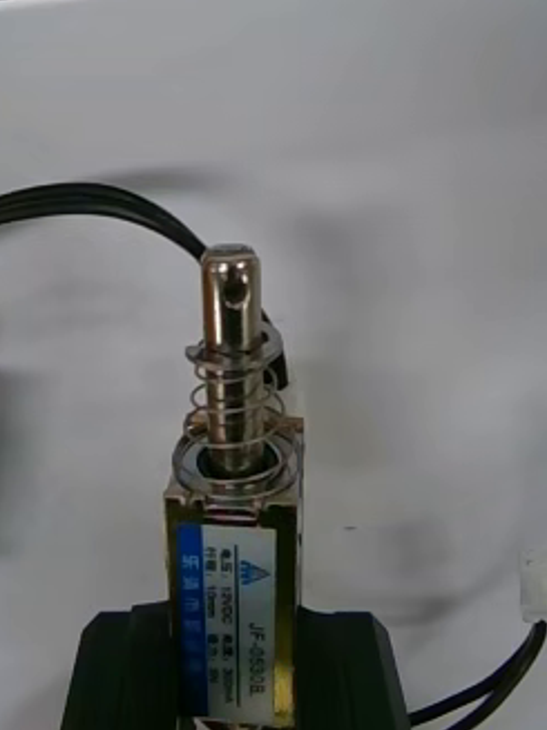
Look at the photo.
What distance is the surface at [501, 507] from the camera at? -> 0.130 m.
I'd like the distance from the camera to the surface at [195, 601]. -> 0.100 m.
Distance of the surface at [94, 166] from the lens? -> 0.106 m.
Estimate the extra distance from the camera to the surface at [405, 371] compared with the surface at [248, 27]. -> 0.020 m.
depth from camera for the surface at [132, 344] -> 0.116 m.
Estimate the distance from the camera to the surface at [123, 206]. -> 0.108 m.
